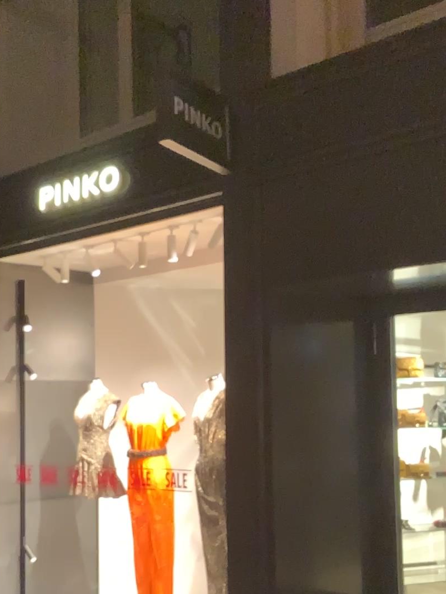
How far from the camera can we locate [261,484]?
4.46 meters

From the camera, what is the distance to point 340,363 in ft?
16.1

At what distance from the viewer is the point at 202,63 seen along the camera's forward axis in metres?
4.97

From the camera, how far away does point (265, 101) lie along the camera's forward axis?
15.2ft

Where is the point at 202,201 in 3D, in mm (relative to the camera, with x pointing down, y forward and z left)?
(-509, 4793, 109)

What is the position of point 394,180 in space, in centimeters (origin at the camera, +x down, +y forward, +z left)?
(-52, 408, -77)

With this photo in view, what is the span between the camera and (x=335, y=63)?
14.2ft

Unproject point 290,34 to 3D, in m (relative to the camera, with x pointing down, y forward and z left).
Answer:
(-1.38, 4.83, -0.35)

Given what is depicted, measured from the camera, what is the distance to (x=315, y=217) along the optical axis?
4394 millimetres

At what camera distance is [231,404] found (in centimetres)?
455

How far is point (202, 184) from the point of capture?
4826mm

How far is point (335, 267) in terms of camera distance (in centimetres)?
431
